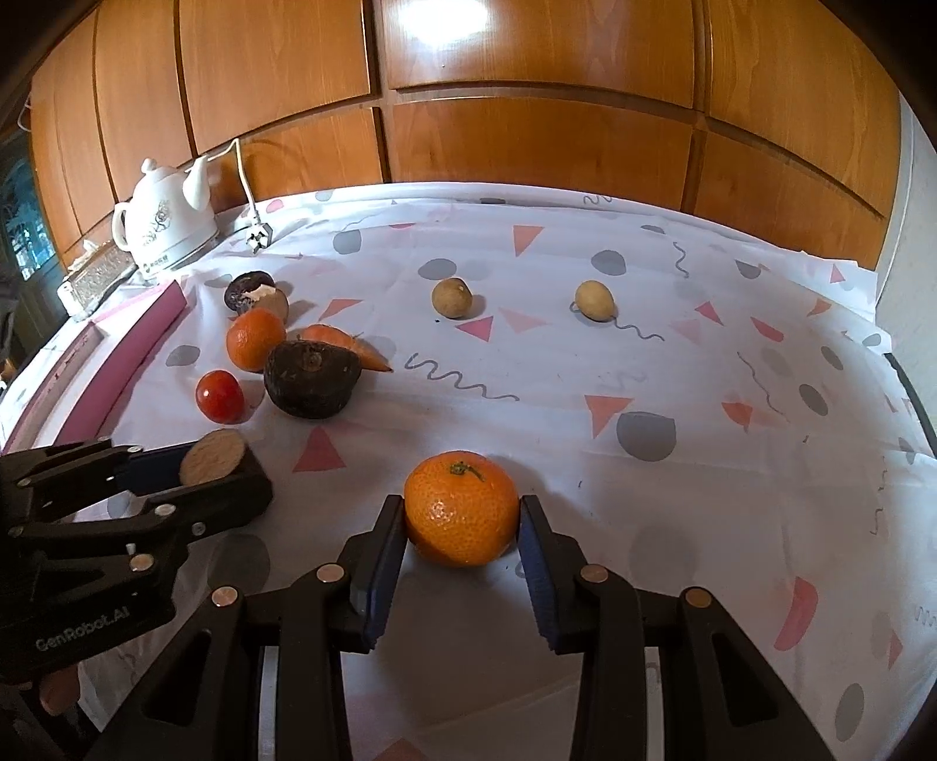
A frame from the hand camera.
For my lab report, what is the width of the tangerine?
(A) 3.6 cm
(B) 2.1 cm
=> A
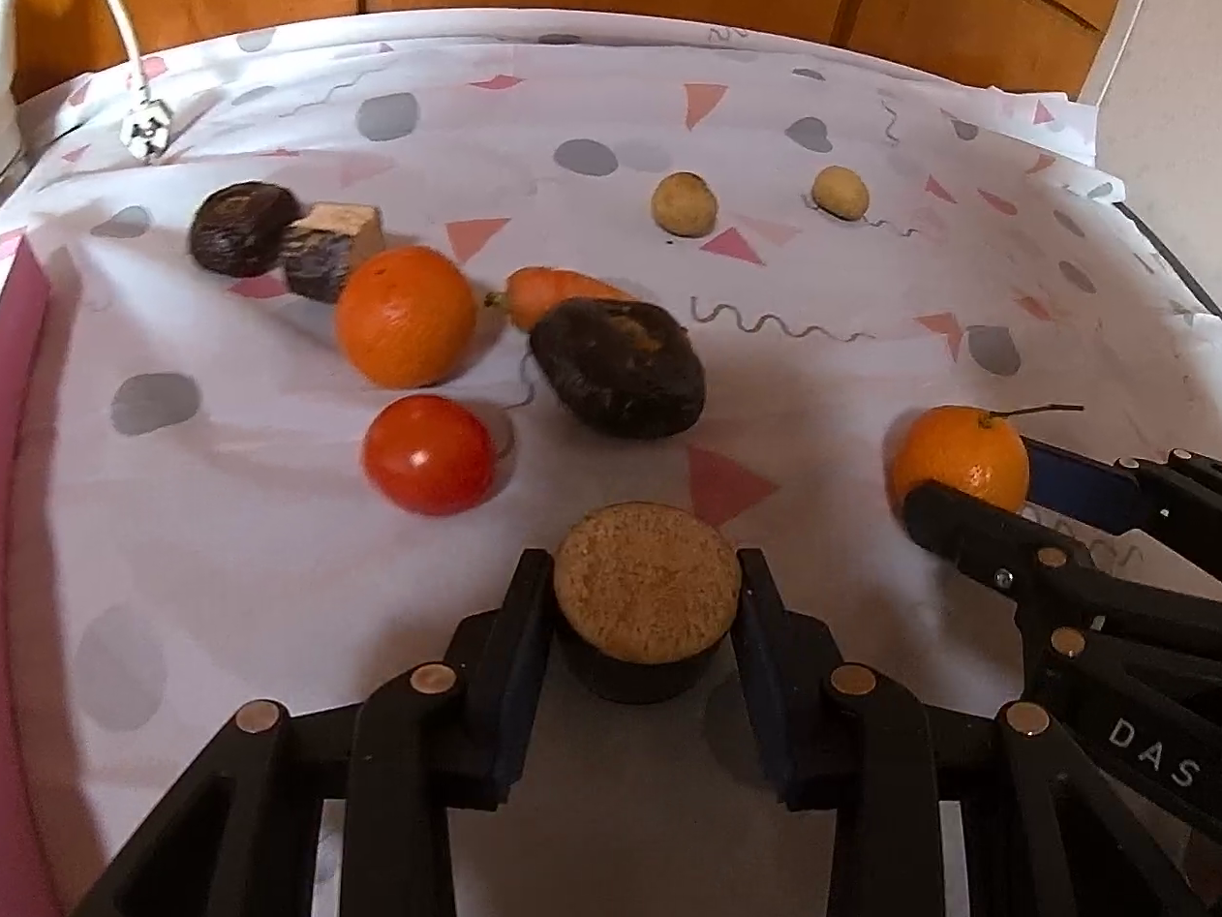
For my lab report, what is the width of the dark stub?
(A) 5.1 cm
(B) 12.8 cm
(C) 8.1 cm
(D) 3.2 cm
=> D
